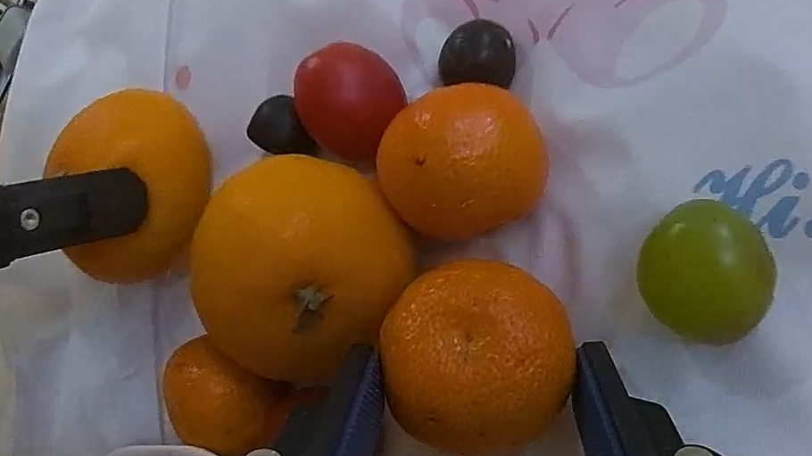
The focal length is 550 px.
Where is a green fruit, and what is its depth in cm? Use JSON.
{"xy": [705, 263], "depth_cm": 10.7}
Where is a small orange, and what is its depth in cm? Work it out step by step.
Pixel: (477, 340)
Endpoints: (462, 260), (494, 451)
Apparent size = √((494 - 462)² + (451 - 260)²) = 194 px
Real size ≈ 4.1 cm
Depth = focal length · real size / apparent size = 550 · 4.1 / 194 = 11.6 cm
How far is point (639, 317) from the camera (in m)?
0.129
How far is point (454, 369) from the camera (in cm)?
10.4
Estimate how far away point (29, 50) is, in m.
0.213
